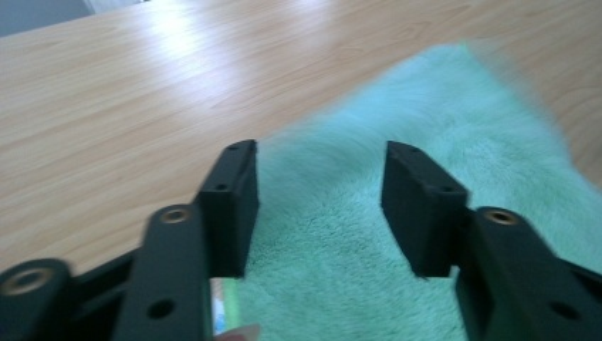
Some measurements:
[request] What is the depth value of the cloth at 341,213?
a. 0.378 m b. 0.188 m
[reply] b. 0.188 m
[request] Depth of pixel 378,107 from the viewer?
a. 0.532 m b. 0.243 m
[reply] b. 0.243 m
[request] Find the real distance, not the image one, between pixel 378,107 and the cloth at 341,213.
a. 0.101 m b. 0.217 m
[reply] a. 0.101 m
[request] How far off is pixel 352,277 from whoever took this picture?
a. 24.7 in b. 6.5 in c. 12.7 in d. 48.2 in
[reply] b. 6.5 in
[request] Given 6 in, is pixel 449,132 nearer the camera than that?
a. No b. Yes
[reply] a. No
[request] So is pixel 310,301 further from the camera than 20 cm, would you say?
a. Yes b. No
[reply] b. No
